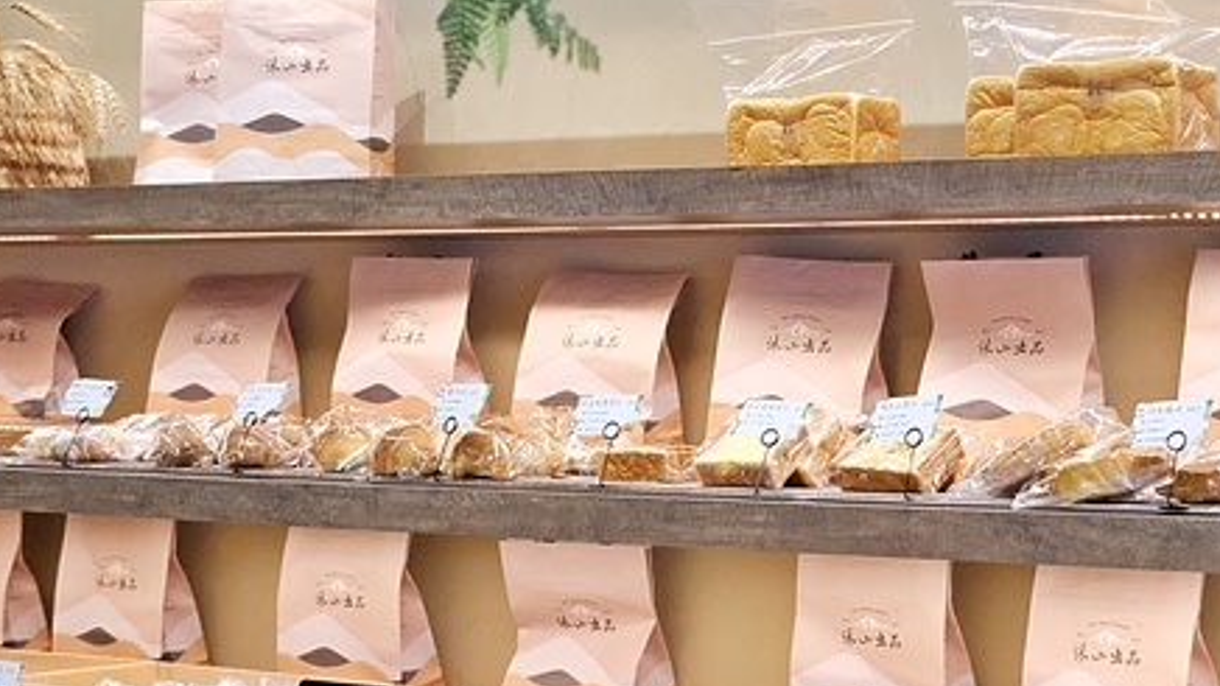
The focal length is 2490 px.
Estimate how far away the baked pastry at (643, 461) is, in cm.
292.1
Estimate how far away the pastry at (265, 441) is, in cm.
331.2
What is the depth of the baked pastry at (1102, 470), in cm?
270.4
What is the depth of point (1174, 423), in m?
2.30
